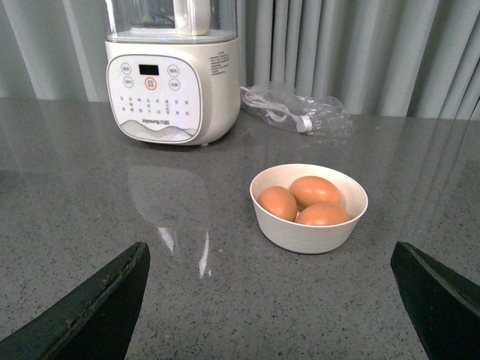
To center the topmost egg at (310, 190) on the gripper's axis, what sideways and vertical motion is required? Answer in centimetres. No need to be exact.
7 centimetres right, then 10 centimetres down.
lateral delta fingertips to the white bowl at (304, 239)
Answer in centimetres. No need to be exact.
5 centimetres right.
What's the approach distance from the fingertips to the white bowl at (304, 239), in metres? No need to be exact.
0.13 metres.
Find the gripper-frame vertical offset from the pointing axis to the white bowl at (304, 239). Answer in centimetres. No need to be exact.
11 centimetres down.
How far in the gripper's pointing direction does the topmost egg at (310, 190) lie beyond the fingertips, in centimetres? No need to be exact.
20 centimetres.
